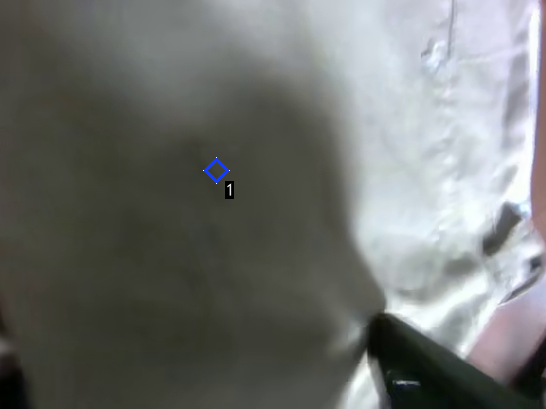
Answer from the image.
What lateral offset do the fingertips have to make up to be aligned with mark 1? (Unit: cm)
Left 0.7 cm
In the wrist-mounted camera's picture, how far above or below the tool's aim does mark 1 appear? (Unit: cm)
Up 3.2 cm
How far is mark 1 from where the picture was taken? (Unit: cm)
Approx. 11.2 cm
